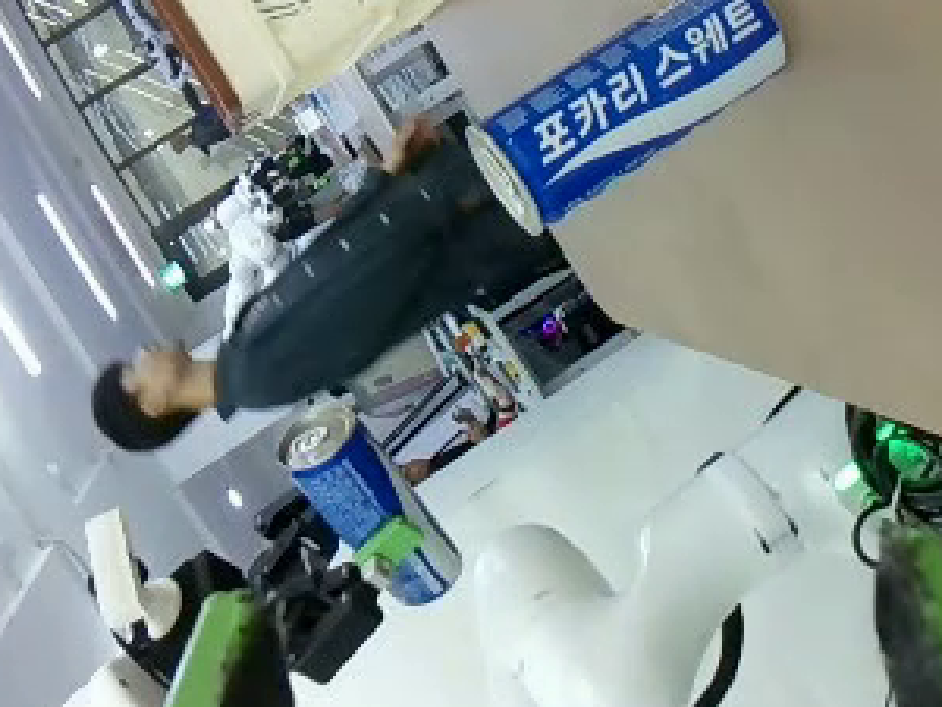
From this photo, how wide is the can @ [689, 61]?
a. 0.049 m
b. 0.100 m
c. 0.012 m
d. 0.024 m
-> a
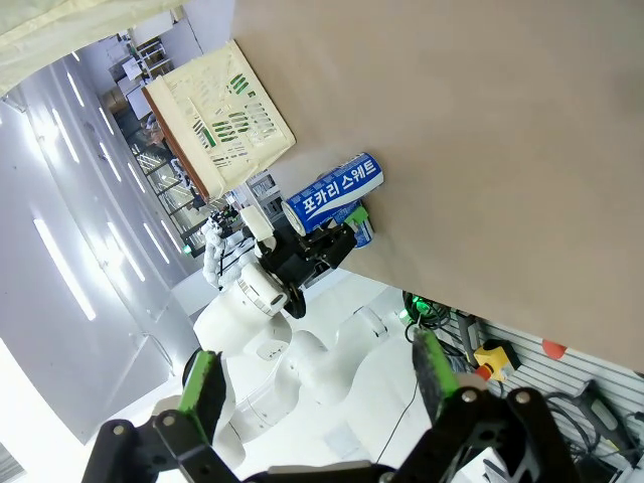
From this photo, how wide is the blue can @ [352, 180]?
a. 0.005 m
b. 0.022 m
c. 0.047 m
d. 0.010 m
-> c
